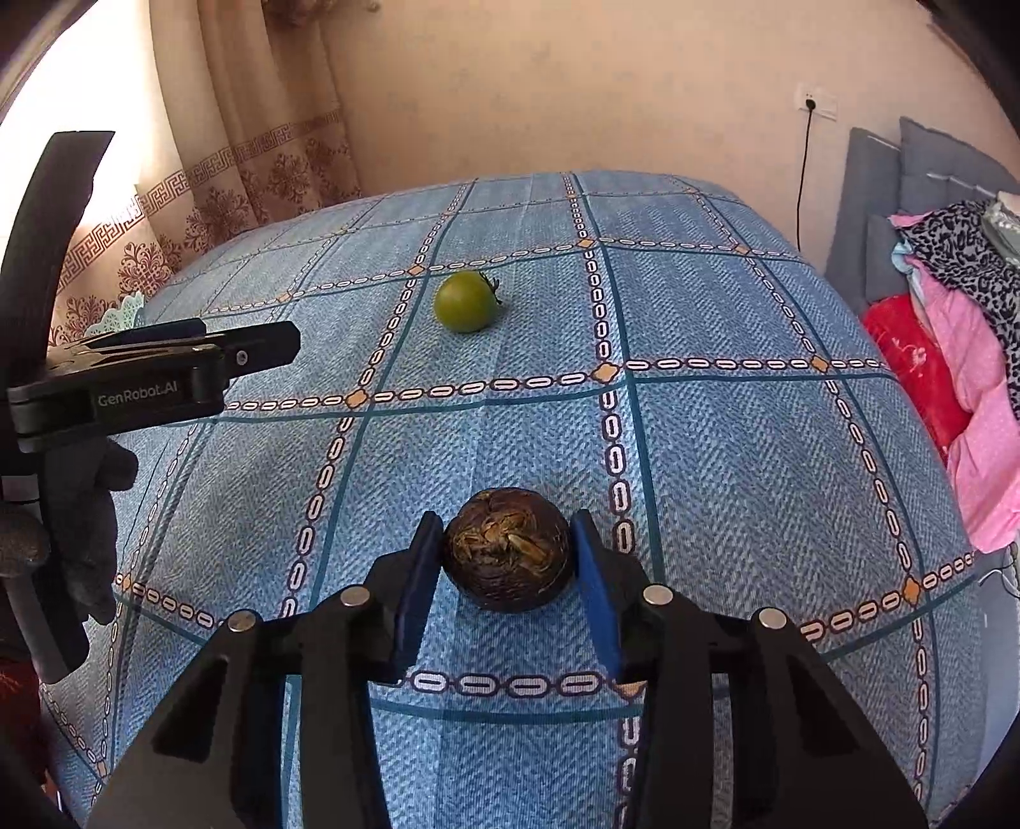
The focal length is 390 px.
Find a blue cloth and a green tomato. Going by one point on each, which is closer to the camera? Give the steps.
Blue cloth: pixel (667, 375), depth ≈ 17.0 cm
Green tomato: pixel (465, 303), depth ≈ 20.3 cm
Compare the depths: 17.0 < 20.3
Closer to the camera: blue cloth
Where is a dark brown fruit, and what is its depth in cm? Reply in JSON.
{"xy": [508, 553], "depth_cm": 10.4}
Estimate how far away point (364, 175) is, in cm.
106.5
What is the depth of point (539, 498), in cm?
11.7
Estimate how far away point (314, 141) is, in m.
0.872
